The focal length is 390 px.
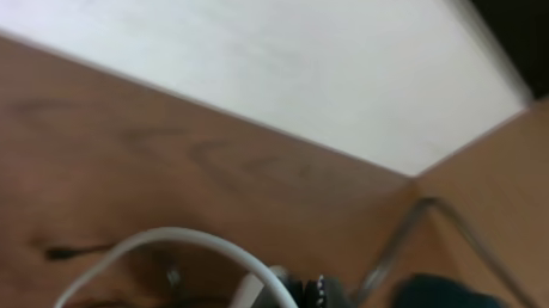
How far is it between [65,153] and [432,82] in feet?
2.152

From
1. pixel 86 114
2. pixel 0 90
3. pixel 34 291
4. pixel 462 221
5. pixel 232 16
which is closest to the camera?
pixel 34 291

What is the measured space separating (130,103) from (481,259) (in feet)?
3.041

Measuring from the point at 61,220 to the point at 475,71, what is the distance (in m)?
0.775

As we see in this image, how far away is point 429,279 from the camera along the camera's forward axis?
22.4 cm

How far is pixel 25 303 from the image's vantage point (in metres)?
0.317

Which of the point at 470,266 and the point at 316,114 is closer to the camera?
the point at 316,114

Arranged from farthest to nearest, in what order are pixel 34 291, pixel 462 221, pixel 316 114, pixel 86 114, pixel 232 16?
pixel 462 221 > pixel 316 114 > pixel 232 16 > pixel 86 114 > pixel 34 291

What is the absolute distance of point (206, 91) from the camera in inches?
24.04

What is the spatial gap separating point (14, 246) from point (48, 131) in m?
0.128

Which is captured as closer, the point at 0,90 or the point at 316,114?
the point at 0,90

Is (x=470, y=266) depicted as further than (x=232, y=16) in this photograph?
Yes

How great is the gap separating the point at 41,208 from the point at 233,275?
219mm

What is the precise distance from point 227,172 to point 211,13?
8.61 inches

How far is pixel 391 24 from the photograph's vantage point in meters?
0.602

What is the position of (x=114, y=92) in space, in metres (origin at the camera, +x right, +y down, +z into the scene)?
(-0.202, -0.078, 0.508)

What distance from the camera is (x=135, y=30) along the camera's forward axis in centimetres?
49.0

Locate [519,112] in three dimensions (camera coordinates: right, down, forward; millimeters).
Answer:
(650, -110, 981)

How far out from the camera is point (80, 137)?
0.436m

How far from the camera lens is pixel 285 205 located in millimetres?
628

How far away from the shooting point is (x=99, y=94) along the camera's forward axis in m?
0.488

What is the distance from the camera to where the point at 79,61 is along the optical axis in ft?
1.624

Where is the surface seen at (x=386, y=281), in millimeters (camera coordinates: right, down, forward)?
(212, 240, 714)
